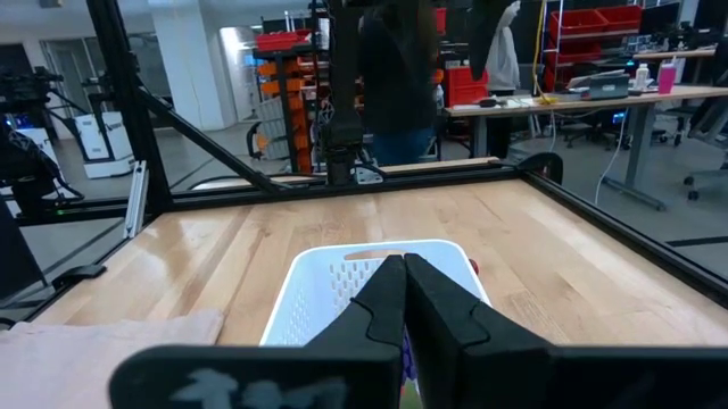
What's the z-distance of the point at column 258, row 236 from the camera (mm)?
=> 590 millimetres or so.
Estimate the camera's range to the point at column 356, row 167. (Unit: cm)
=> Roughly 76.0 centimetres.
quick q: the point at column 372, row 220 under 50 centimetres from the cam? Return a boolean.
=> false
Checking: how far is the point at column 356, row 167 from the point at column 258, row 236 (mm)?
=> That's roughly 263 millimetres.
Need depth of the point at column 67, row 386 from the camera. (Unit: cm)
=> 31.7 centimetres, roughly.
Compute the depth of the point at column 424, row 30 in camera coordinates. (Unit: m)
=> 0.336 metres, roughly.
